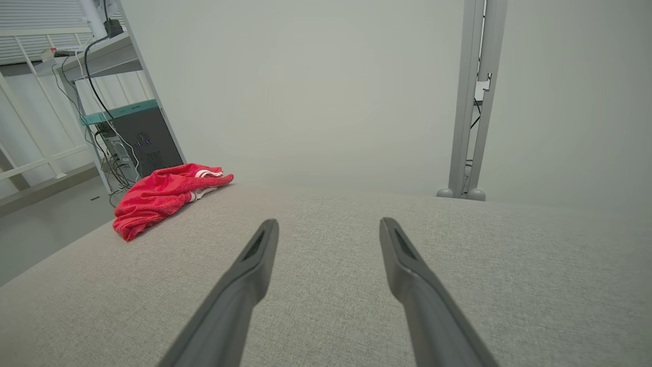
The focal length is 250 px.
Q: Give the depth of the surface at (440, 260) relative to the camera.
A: 250 mm
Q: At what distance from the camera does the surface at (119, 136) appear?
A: 1412 mm
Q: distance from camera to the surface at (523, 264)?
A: 233 mm
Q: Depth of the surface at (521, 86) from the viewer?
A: 486 mm
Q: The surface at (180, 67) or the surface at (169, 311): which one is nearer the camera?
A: the surface at (169, 311)
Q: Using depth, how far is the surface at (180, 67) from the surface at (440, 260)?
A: 945 mm
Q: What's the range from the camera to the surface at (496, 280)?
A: 220 mm
